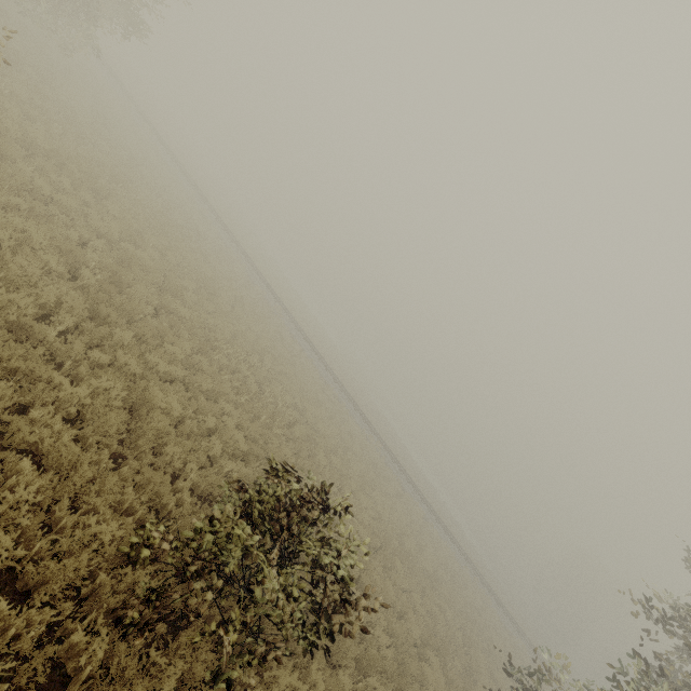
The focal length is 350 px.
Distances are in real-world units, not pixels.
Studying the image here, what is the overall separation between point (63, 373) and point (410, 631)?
542 inches

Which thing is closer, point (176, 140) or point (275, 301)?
point (275, 301)

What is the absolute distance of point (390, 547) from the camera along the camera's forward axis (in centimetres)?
1548

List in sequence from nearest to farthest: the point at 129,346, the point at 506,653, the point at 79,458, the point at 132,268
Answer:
the point at 79,458 → the point at 129,346 → the point at 132,268 → the point at 506,653

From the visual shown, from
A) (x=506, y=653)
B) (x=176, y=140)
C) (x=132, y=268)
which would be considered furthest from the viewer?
(x=176, y=140)

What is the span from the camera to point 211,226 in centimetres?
2825

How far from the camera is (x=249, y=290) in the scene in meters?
24.8

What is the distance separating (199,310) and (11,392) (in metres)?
9.24

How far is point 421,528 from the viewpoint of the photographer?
77.7 ft

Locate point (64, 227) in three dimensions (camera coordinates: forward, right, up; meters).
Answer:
(9.41, -7.66, 3.22)

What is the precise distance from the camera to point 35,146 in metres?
10.9

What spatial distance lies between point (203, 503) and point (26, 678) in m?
4.01

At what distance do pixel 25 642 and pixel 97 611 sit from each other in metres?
1.25

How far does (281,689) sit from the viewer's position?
18.9ft

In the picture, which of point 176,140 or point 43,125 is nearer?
point 43,125

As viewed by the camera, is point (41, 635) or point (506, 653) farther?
point (506, 653)

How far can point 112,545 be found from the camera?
480 cm

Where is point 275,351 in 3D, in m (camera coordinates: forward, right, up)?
(20.78, -4.19, -0.36)

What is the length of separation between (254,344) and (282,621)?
1339cm

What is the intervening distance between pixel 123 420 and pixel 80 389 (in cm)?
115

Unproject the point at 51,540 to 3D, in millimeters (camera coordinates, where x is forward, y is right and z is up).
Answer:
(4727, -4025, -2666)
